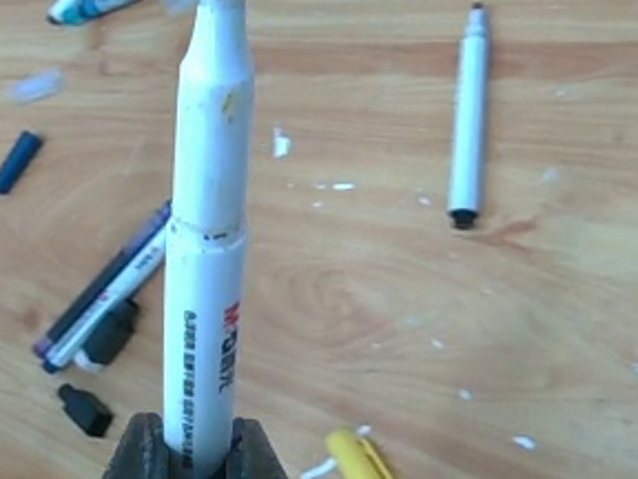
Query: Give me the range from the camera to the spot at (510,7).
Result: 33.4 cm
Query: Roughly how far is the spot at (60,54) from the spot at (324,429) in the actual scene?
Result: 29.2 cm
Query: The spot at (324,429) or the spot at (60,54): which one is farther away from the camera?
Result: The spot at (60,54)
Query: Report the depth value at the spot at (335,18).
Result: 38.1 cm
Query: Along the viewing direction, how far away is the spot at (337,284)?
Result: 34.1 cm
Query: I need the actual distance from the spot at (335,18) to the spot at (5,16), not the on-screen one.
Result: 27.0 cm
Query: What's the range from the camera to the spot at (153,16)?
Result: 45.6 cm
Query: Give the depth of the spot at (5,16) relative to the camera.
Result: 54.7 cm
